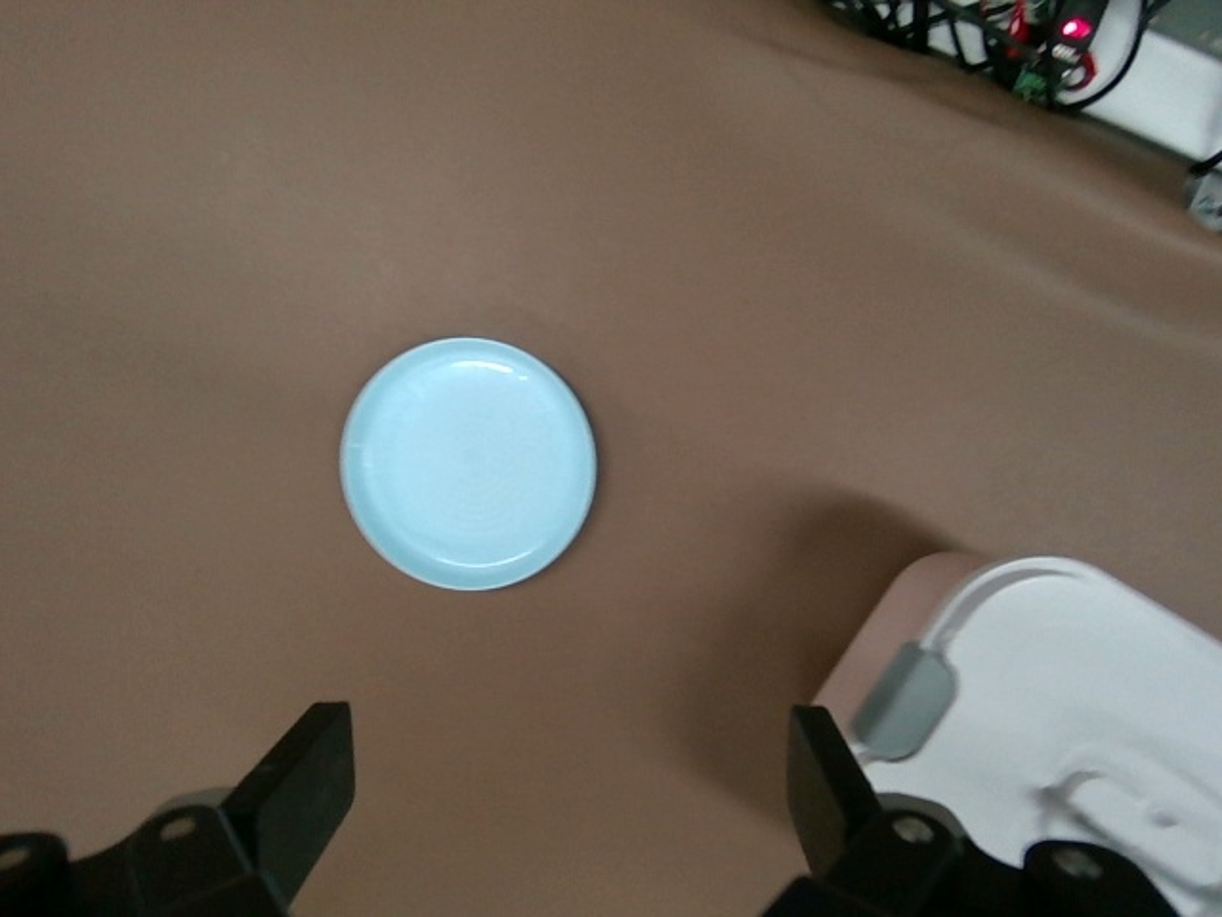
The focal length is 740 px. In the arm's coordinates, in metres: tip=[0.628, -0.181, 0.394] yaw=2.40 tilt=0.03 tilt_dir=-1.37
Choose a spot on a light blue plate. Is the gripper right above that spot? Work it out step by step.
Light blue plate: pixel (468, 467)
Spot straight below the gripper: (617, 511)
Error right in the image ≈ -0.110 m
Error up in the image ≈ 0.037 m
Image right, in the arm's axes = (cos(yaw), sin(yaw)) = (cos(2.40), sin(2.40)) = (-0.737, 0.675)
Image up, in the arm's axes = (-sin(yaw), cos(yaw)) = (-0.675, -0.737)
Move = error right * image right + error up * image up = -0.110 * (-0.737, 0.675) + 0.037 * (-0.675, -0.737) = (0.056, -0.102) m
New position = tip + move = (0.628, -0.181) + (0.056, -0.102) = (0.684, -0.283) m
Length of the move = sqrt(0.056^2 + (-0.102)^2) = 0.116 m
Lined up (within 0.02 m)? 0.116 >= 0.02, so no
